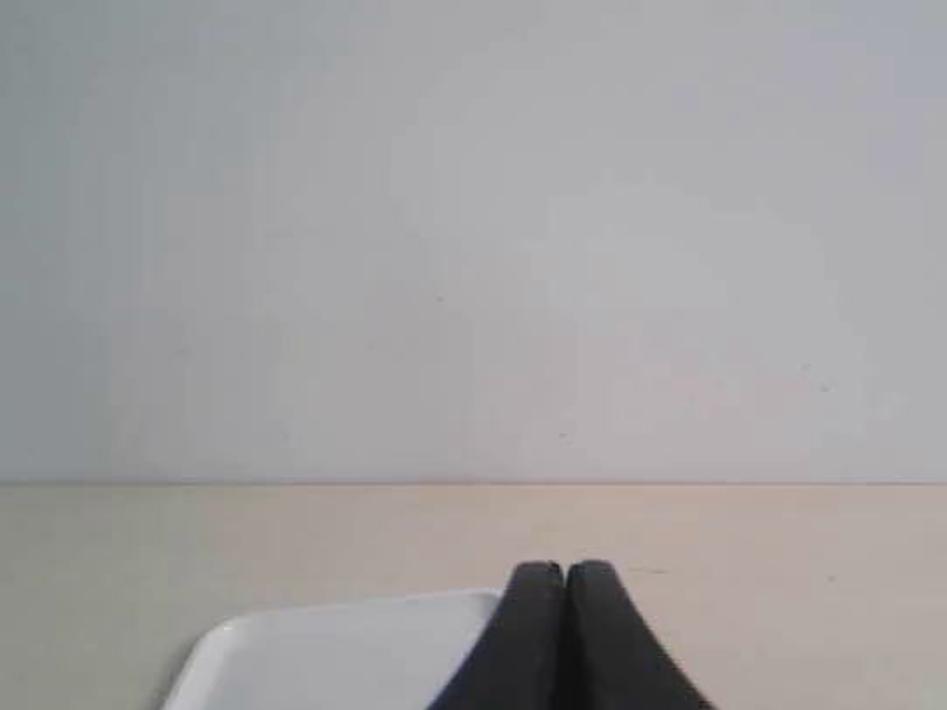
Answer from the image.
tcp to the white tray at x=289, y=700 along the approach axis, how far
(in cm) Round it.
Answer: Approximately 29cm.
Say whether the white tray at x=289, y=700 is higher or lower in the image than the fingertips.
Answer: In the image, the white tray at x=289, y=700 appears lower than the fingertips.
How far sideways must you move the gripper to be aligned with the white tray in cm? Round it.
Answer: My estimate is 15cm left.
